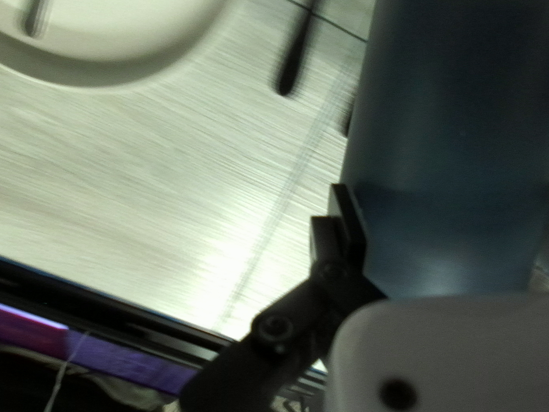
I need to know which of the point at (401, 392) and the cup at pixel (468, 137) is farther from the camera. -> The cup at pixel (468, 137).
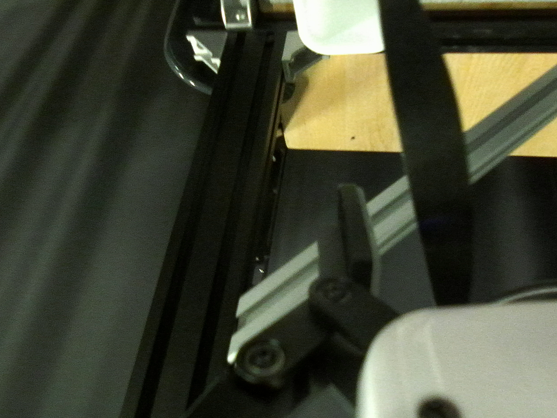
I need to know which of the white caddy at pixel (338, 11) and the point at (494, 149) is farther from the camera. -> The point at (494, 149).
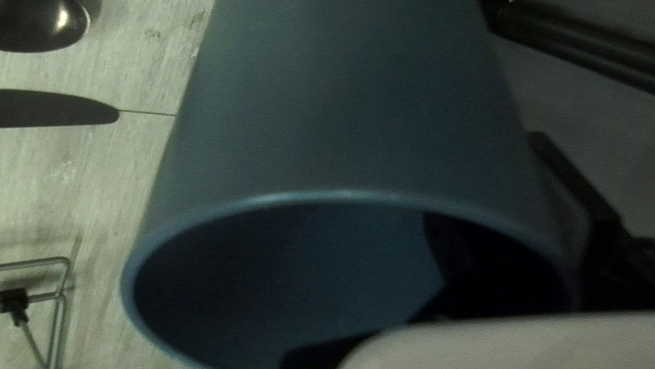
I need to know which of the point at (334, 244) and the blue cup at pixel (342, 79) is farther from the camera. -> The point at (334, 244).
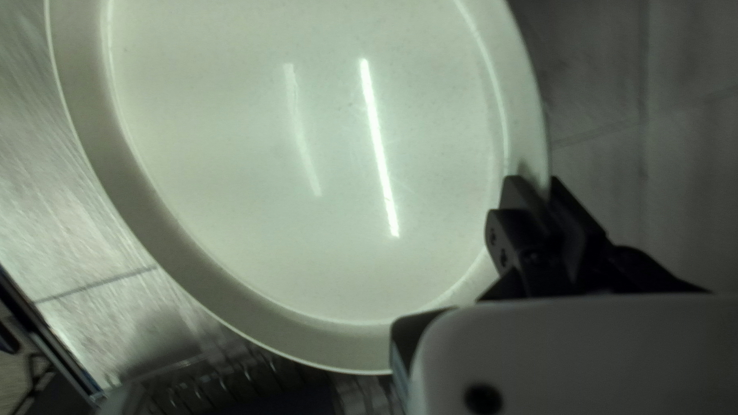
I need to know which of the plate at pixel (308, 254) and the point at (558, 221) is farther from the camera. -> The plate at pixel (308, 254).
